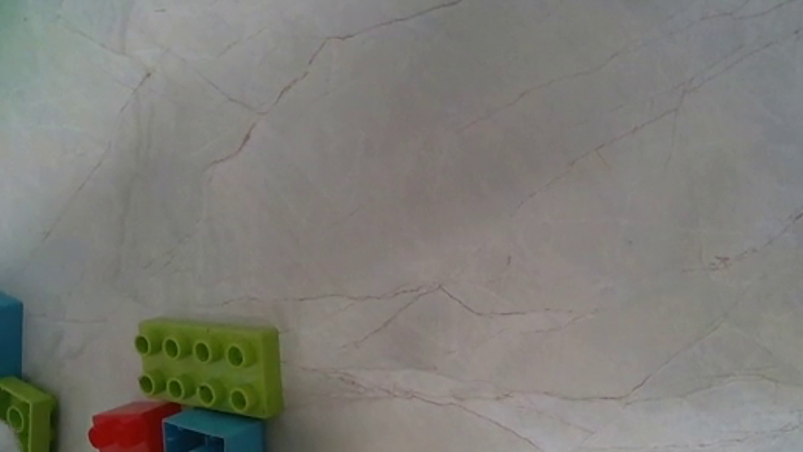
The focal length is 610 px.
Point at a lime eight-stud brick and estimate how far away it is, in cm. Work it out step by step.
Pixel: (220, 367)
Endpoints: (206, 407), (213, 325)
Span in the image = sqrt((213 - 206)**2 + (407 - 325)**2) = 82 px
Physical span ~ 3.1 cm
Distance = focal length * physical span / span in the image = 610 * 3.1 / 82 = 23.1 cm
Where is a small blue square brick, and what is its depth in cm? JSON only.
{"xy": [217, 451], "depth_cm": 22.3}
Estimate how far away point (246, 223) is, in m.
0.221
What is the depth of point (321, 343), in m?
0.214
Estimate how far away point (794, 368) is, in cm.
14.9
